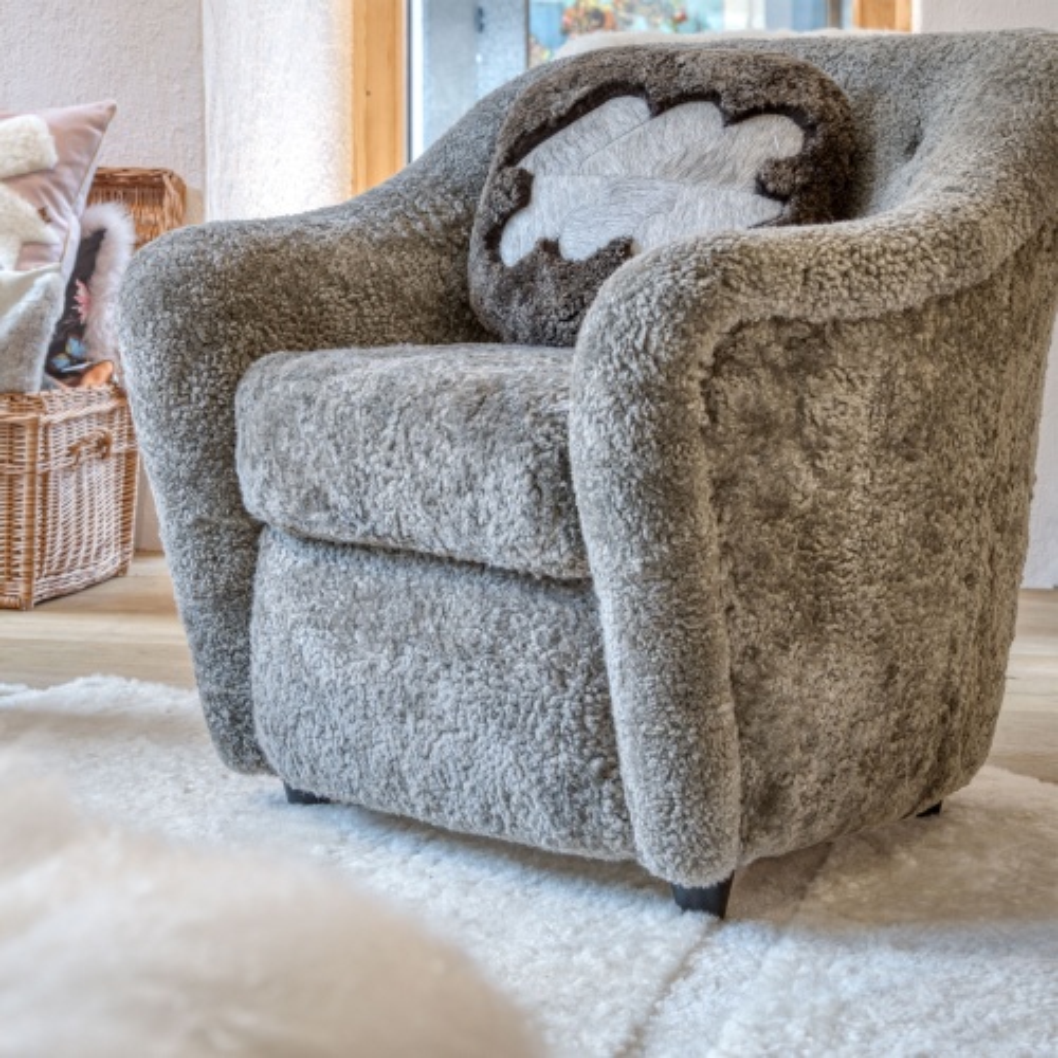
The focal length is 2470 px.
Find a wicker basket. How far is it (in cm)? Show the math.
Pixel: (144, 197)
Edge pixels: (96, 176), (183, 216)
Size in pixels = sqrt((183 - 96)^2 + (216 - 176)^2) = 96 px
Real size ≈ 18.6 cm
Depth = focal length * real size / size in pixels = 2470 * 18.6 / 96 = 478.6 cm
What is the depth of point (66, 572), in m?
4.495
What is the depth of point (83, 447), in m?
4.479
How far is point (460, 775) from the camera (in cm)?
276.0
